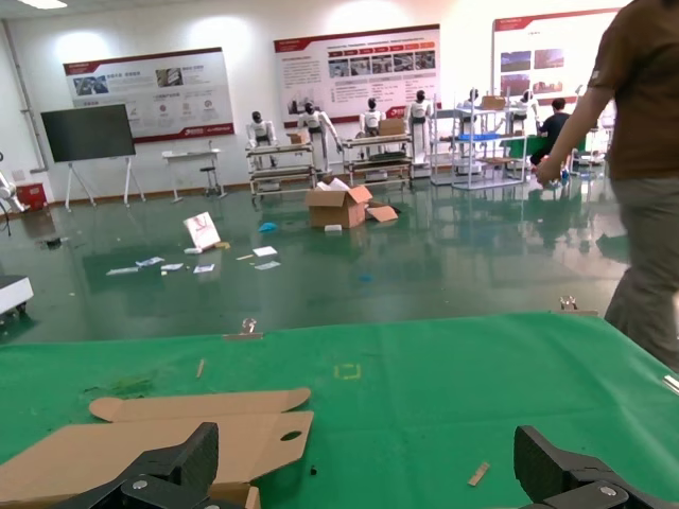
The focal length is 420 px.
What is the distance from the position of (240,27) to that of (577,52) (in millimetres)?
4912

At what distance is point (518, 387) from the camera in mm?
551

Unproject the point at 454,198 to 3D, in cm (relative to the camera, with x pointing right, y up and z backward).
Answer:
(153.5, 79.4, -566.0)

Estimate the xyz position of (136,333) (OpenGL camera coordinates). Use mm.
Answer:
(-1277, -475, -2569)

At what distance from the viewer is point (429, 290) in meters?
2.92

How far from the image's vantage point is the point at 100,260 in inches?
161.77

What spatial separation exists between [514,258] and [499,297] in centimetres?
80.9

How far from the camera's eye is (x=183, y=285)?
329.7cm

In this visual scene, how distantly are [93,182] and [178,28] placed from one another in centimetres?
279.6

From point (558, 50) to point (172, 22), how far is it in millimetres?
5620

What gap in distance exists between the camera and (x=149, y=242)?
464.8 cm

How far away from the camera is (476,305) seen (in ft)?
8.68

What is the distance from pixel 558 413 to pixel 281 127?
6447 mm

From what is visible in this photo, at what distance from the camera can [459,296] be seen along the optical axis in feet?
9.16

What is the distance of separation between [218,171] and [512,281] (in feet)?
16.80

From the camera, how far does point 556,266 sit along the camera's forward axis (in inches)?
124.69

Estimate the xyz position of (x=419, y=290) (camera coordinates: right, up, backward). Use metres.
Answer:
(0.547, -0.232, -2.930)

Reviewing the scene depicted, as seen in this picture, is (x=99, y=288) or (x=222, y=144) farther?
(x=222, y=144)

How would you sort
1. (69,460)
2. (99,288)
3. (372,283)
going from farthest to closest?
(99,288) → (372,283) → (69,460)

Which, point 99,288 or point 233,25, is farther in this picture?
point 233,25

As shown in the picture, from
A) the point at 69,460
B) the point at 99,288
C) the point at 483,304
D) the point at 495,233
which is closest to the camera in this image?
the point at 69,460

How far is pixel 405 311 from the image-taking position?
264.7 cm

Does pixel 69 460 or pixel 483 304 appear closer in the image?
pixel 69 460
